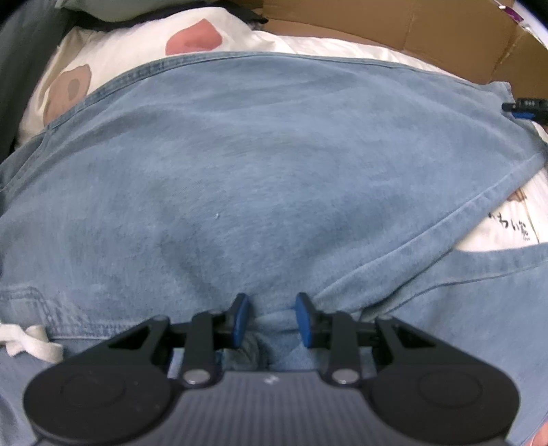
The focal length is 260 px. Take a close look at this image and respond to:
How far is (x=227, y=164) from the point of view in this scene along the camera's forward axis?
16.9 cm

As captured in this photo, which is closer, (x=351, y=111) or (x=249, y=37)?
(x=351, y=111)

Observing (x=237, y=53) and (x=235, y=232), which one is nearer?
(x=235, y=232)

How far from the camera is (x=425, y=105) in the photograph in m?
0.223

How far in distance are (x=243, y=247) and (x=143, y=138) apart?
126 mm

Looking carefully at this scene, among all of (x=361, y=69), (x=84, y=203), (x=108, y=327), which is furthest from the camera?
(x=361, y=69)

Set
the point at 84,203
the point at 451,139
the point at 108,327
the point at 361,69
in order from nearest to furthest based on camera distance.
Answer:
the point at 108,327 < the point at 84,203 < the point at 451,139 < the point at 361,69

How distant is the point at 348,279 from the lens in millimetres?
135

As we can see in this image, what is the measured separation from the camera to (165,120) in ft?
0.593

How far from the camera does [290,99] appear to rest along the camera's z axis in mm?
205

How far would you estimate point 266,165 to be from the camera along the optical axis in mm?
170

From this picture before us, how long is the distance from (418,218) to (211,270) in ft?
0.469

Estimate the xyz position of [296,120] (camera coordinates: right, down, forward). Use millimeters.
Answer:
(20, -100, 194)

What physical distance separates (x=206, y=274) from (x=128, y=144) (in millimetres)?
127

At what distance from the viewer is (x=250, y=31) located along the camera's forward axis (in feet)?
0.884

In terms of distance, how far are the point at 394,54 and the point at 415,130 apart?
8.40 inches

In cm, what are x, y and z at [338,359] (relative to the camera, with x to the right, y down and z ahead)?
(2.0, 3.6, 7.0)

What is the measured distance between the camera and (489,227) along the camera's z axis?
0.165 metres

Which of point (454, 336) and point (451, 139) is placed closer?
point (454, 336)

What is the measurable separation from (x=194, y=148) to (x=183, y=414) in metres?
0.174

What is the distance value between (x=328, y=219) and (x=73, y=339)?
180 millimetres

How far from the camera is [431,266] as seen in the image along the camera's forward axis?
14.7 centimetres

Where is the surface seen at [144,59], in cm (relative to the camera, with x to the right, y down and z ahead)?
(-14.3, -20.2, 20.0)
